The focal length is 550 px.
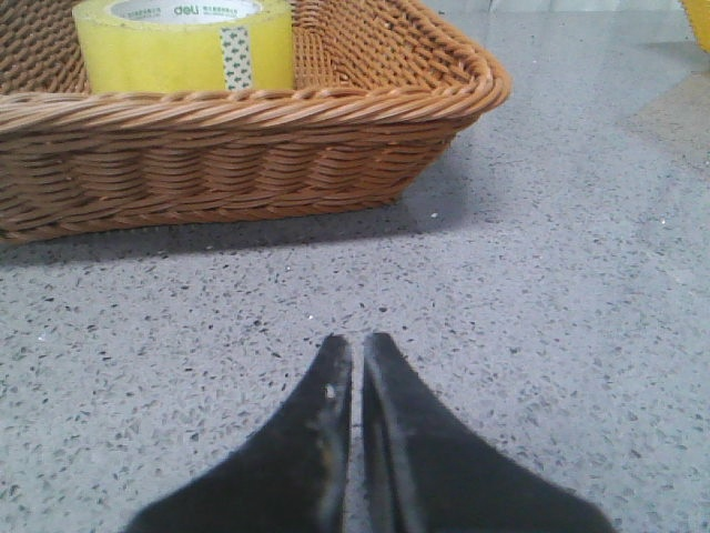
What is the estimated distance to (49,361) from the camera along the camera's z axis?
17.4 centimetres

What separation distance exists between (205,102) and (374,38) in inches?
7.51

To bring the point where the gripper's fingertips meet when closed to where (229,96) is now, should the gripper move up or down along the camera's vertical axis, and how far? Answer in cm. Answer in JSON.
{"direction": "up", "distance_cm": 8.2}

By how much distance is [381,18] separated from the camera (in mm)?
336

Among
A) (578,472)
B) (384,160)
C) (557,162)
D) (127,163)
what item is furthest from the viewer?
(557,162)

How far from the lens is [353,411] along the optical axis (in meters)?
0.079

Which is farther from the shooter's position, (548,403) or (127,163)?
(127,163)

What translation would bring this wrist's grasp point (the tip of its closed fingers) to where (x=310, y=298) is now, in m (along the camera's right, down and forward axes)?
(-0.017, -0.013, 0.087)

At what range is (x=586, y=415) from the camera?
0.544ft

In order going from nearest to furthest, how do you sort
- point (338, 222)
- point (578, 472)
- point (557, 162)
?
point (578, 472) < point (338, 222) < point (557, 162)

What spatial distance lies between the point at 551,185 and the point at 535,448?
163 millimetres

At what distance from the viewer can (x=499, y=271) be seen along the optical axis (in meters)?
0.222

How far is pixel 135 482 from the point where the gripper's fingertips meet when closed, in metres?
0.068

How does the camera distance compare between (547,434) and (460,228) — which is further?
(460,228)

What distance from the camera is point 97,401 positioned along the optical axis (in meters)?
0.163

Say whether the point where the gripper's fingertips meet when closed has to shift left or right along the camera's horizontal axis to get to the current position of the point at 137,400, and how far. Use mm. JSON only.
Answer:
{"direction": "left", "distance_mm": 64}

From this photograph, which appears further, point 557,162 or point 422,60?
point 557,162

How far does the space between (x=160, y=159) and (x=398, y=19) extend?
181mm

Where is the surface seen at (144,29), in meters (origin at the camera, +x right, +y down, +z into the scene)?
(-0.096, -0.098, 0.252)

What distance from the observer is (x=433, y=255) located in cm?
22.8

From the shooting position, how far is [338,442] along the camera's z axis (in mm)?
70

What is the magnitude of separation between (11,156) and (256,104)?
0.079 meters

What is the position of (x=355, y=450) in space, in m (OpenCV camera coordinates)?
(0.000, 0.025, 0.067)

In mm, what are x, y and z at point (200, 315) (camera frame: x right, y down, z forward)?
(-55, 25, 193)

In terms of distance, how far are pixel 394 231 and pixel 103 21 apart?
168 millimetres

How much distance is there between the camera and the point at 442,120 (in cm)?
19.9

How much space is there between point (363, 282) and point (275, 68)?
0.449 feet
